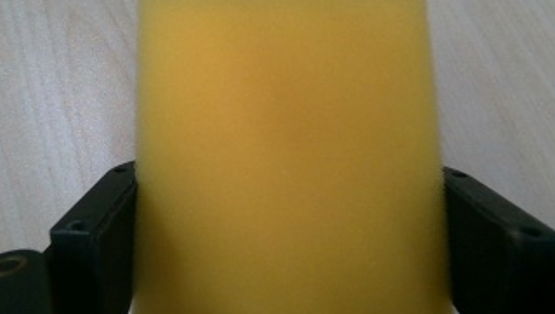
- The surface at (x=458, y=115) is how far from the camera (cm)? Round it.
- Roughly 12 cm
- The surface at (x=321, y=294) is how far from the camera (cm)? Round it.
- Roughly 8 cm
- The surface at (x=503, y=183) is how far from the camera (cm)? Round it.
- Roughly 12 cm
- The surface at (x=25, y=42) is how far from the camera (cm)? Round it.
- Roughly 12 cm
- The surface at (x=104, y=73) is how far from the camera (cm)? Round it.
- Roughly 12 cm
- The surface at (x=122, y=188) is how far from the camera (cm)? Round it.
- Roughly 8 cm
